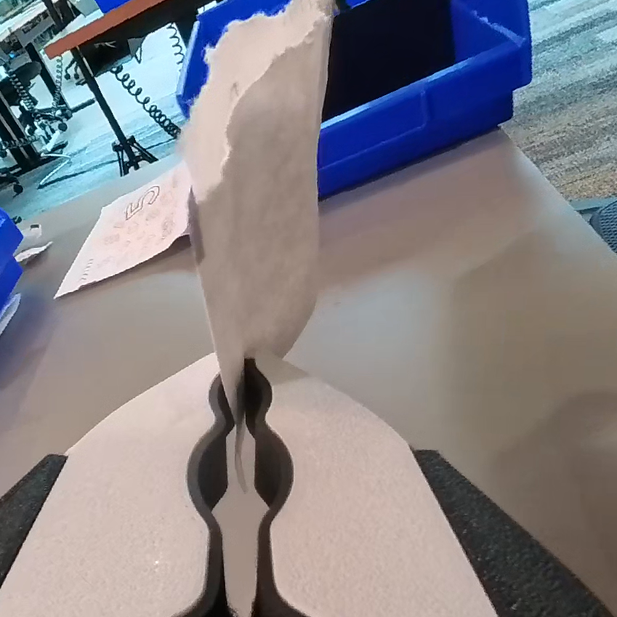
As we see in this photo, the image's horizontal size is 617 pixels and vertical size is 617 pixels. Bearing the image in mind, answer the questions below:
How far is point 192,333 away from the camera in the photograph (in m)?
0.36

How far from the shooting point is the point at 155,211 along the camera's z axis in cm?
49.8

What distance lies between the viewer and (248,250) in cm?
11.1

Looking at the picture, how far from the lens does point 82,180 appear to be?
3.43 metres
